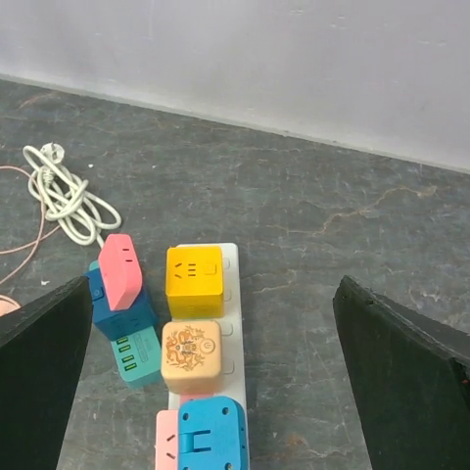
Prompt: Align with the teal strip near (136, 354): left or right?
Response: Left.

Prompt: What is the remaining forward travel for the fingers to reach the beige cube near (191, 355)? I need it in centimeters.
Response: 8.0 cm.

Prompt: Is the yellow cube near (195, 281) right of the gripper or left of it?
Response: Left.

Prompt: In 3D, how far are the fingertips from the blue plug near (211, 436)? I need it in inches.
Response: 8.9 in.

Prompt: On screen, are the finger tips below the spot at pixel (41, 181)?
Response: Yes.

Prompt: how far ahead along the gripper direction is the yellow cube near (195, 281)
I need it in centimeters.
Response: 15.7 cm.

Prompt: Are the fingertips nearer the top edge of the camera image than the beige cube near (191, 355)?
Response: Yes.

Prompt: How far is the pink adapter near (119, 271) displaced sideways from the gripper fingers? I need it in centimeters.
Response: 8.8 cm left.

